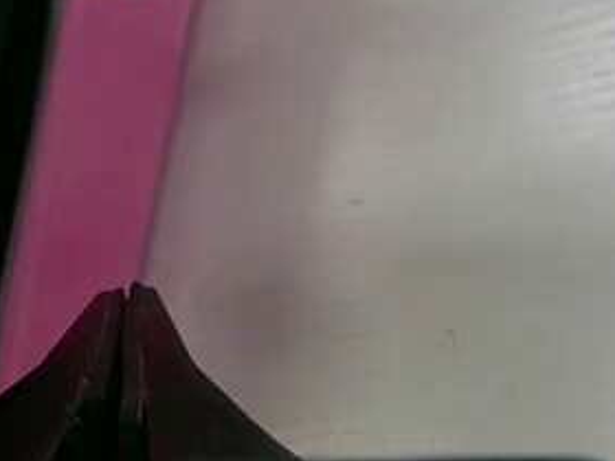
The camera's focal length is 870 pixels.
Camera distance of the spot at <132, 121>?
23.3 centimeters
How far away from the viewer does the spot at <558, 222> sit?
24.0 centimeters
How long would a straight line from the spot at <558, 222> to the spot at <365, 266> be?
5.2 centimeters
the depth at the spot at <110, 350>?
11.1 centimeters
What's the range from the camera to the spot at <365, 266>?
25.3 centimeters
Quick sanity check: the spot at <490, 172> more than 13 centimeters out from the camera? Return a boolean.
true
